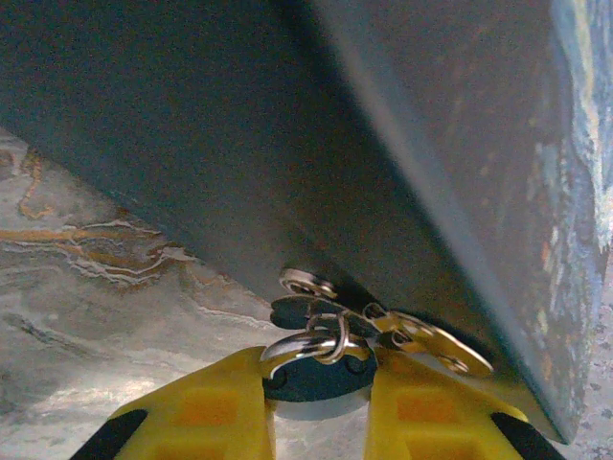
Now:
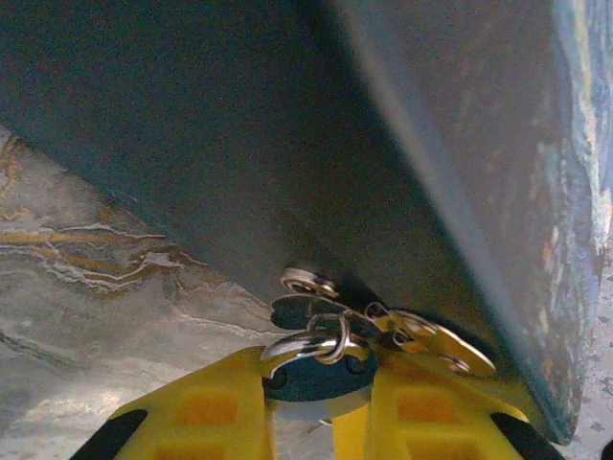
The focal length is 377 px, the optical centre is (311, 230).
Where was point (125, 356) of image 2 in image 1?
[146, 347]
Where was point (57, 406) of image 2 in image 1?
[84, 395]
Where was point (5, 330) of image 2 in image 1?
[34, 323]
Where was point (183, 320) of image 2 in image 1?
[200, 312]
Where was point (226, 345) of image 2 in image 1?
[241, 336]
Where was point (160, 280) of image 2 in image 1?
[177, 274]
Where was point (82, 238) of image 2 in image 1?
[103, 234]
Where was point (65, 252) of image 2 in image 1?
[87, 248]
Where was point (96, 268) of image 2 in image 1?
[116, 263]
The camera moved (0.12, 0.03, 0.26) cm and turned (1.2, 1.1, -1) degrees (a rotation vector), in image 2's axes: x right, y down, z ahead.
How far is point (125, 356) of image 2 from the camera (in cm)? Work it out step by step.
Match in image 1: (146, 347)
Lens distortion: small
Corrected for the turn = (146, 347) rotated by (-1.2, -1.1, 1) degrees = (134, 354)
Shift in x = 134 - 125 = 9 px, too small to triangulate
Depth by eye: about 9.9 cm
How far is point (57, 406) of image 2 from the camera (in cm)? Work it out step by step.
Match in image 1: (84, 395)
Lens distortion: small
Corrected for the turn = (84, 395) rotated by (-1.2, -1.1, 1) degrees = (69, 402)
Shift in x = 69 - 57 = 12 px
Pixels from centre = 69 - 311 = -242 px
Depth = (focal length * move right - pixels from centre * move ahead) / shift = (377 * 0.12 - (-242) * 0.26) / 12 = (45.24 - (-62.92)) / 12 = 108.16 / 12 = 9.0 cm
